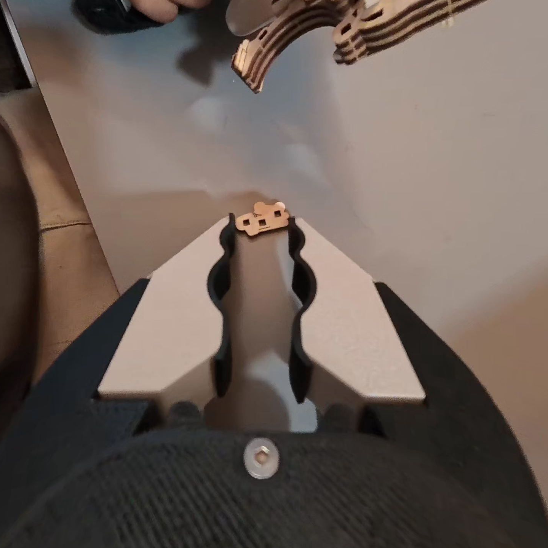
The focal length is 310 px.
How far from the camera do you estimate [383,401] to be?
6.6 cm

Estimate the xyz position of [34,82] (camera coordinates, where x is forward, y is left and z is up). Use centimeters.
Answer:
(49.2, 41.9, 33.6)

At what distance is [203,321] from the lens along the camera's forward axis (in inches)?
3.15

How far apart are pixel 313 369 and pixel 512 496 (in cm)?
3.7

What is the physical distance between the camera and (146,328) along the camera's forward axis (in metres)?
0.078

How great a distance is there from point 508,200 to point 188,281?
0.166 meters

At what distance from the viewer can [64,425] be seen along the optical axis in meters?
0.059

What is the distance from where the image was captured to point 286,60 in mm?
174

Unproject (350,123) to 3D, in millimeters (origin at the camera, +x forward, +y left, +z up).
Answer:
(167, -43, 86)

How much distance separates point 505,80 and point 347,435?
218mm

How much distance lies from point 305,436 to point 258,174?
0.440ft

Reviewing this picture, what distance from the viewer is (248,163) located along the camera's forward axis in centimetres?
16.2

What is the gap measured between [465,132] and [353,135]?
0.061 meters

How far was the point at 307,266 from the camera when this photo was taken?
0.101 m

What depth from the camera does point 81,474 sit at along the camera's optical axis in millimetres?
50

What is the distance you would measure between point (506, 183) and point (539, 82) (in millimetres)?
70

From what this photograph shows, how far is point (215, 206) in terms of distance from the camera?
0.519 ft

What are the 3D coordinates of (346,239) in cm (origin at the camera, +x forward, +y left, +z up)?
(15.5, -3.6, 1.8)
